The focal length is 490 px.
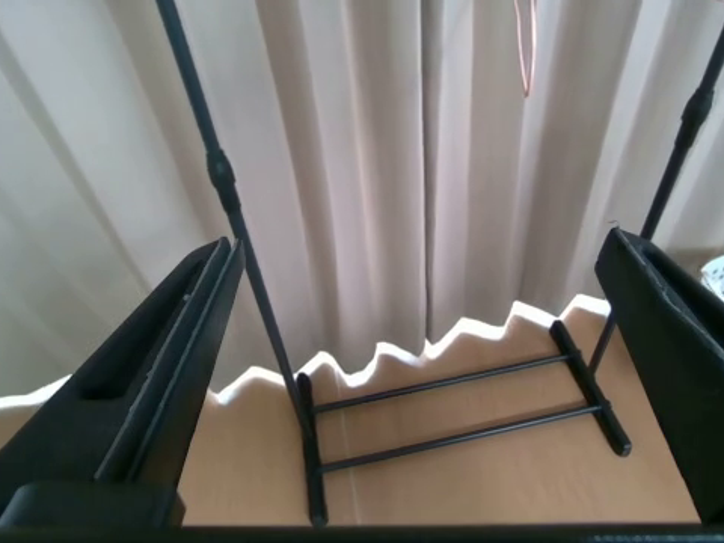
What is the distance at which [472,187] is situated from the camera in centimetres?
110.3

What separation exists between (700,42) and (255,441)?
52.62 inches

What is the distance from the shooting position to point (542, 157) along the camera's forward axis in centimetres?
109.7

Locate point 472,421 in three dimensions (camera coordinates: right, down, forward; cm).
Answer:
(28.8, 38.9, 127.6)

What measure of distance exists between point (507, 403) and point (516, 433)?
8.6 centimetres

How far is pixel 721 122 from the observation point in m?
1.07

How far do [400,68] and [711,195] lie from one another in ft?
2.96

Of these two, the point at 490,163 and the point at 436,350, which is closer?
the point at 490,163

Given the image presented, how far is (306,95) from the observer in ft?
2.82

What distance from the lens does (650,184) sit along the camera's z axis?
116.2 centimetres

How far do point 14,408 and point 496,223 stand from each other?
1.44 metres

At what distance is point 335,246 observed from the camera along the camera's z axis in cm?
109.7

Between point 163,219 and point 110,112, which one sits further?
point 163,219

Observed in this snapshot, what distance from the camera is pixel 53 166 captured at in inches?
35.50

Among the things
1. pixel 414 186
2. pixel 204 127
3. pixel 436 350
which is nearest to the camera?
pixel 204 127

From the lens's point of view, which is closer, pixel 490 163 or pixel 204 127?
pixel 204 127

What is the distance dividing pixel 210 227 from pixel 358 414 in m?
0.63

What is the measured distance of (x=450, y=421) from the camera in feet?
4.21

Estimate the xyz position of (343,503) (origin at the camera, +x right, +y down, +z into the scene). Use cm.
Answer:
(-4.3, 54.4, 116.8)

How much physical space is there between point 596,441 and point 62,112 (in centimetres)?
131.3

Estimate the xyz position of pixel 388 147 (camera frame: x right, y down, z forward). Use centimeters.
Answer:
(5.2, -24.3, 97.0)

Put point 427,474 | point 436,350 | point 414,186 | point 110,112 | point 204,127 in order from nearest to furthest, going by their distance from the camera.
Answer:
point 204,127, point 110,112, point 414,186, point 427,474, point 436,350

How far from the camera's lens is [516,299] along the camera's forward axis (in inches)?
55.97
